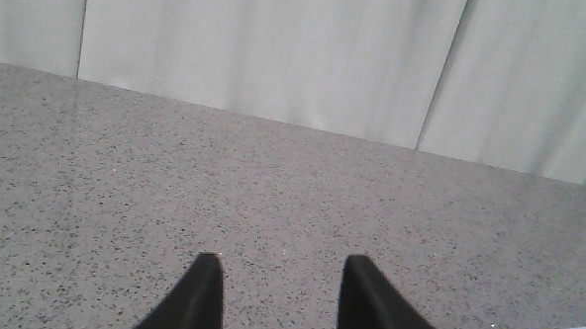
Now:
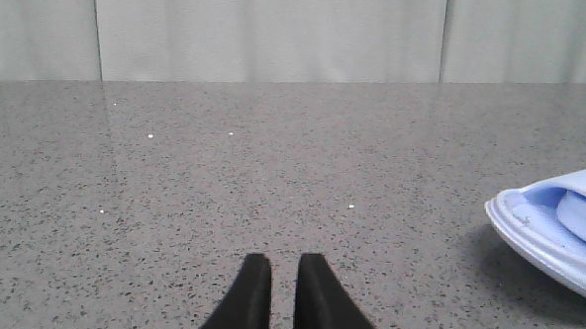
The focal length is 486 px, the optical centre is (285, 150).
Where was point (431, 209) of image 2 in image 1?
hidden
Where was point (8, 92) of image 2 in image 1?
out of view
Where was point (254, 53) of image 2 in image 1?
[241, 83]
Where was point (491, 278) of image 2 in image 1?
out of view
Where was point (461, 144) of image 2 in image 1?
[424, 239]
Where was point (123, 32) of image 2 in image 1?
[109, 34]
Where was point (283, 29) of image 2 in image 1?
[275, 65]
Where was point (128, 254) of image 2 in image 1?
out of view
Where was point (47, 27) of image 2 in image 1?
[29, 13]
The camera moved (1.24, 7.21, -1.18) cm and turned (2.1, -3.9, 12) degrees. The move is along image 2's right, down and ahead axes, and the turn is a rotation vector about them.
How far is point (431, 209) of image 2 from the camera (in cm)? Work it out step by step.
In image 1: hidden, so can't triangulate
Depth ~ 33.5 cm
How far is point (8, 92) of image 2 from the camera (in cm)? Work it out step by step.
In image 1: out of view, so can't triangulate
Depth ~ 55.3 cm
